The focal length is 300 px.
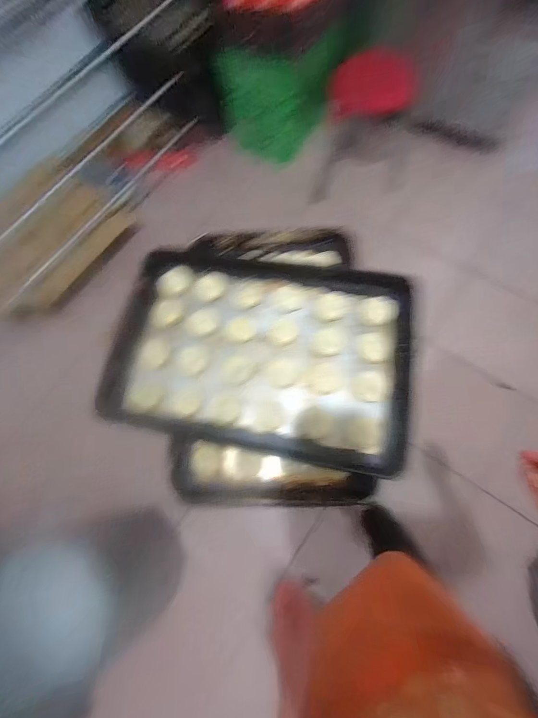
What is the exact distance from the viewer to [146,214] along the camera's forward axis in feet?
5.366

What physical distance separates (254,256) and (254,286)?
0.129 m

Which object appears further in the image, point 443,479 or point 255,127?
point 255,127

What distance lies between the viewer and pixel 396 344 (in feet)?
1.984

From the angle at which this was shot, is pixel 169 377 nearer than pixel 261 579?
Yes

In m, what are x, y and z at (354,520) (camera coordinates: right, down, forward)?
(0.317, 0.597, 1.117)

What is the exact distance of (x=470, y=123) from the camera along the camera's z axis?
139.8 centimetres

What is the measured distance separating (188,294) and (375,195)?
4.915 ft

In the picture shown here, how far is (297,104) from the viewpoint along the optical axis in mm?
1499

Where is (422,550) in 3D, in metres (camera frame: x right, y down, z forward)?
(0.634, 0.788, 1.242)

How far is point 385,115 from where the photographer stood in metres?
1.487

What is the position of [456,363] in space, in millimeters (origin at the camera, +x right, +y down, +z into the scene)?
(831, 18, 1336)

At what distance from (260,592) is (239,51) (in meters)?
2.228

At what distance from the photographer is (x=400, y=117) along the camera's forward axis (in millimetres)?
1477

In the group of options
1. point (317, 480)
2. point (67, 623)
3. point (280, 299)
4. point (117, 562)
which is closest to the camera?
point (317, 480)

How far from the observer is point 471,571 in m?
1.121

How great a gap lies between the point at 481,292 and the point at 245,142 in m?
1.582

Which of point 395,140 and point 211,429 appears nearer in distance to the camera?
point 211,429

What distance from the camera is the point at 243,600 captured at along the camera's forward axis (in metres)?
1.054

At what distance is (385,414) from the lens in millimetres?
566

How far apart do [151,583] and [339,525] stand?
0.759 metres

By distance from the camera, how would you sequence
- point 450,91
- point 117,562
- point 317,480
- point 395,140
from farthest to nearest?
1. point 395,140
2. point 450,91
3. point 117,562
4. point 317,480

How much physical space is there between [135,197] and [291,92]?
93.8 cm
